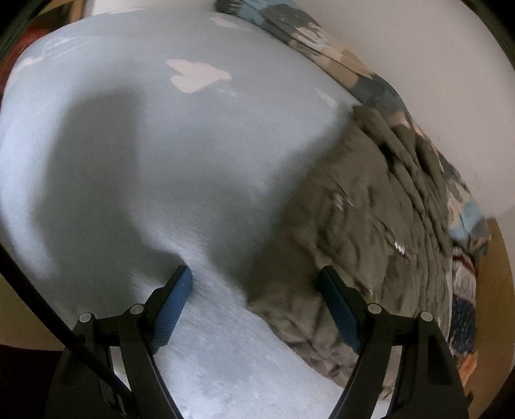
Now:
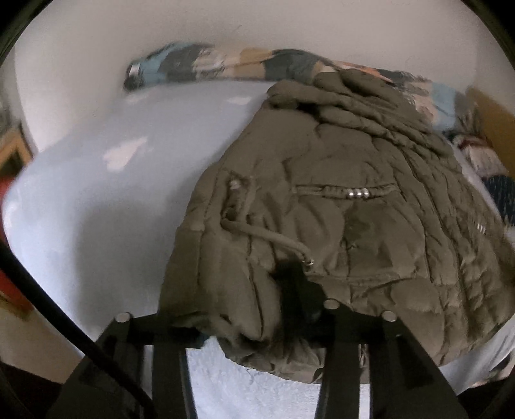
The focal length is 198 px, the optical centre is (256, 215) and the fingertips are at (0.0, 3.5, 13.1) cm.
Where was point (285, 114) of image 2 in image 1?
[372, 146]
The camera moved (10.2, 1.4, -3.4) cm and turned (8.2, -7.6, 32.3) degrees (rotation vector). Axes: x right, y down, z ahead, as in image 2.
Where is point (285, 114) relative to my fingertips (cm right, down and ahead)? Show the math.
Same point in image 1: (372, 146)
Lens distortion: too large to triangulate
Estimated depth ≈ 27.6 cm
Right of the camera ≈ 4.5 cm
Down from the camera ≈ -15.5 cm
Offset = (right, down, depth) - fingertips = (4.5, -15.5, 27.6) - (0.0, 3.5, 13.1) = (4.5, -19.0, 14.5) cm
Is that point where the fingertips would close? no
